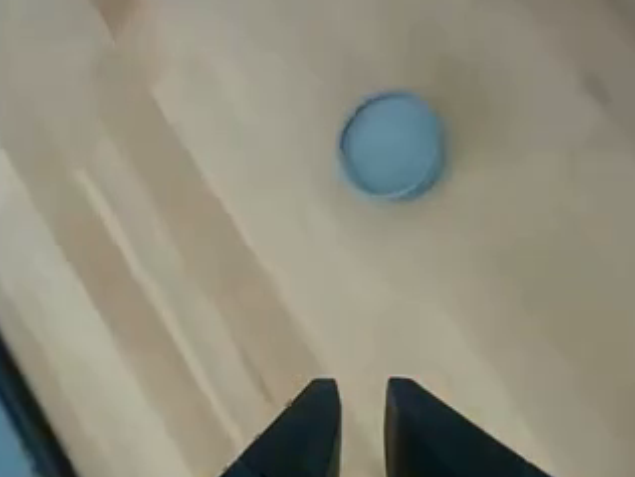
1. More than 30 cm between the camera and the surface at 471,224?
Yes.
2. At what distance from the camera does the surface at 101,268 appear? [cm]
51.5
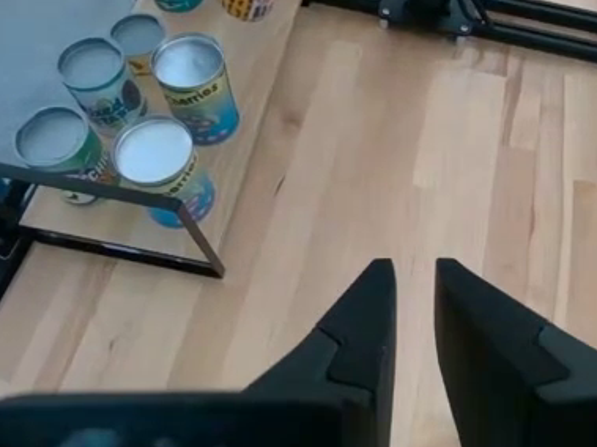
3. More than 70 cm between the camera and the surface at 29,74?
Yes.
4. At what distance from the camera does the surface at 418,117 appear? [cm]
61.7
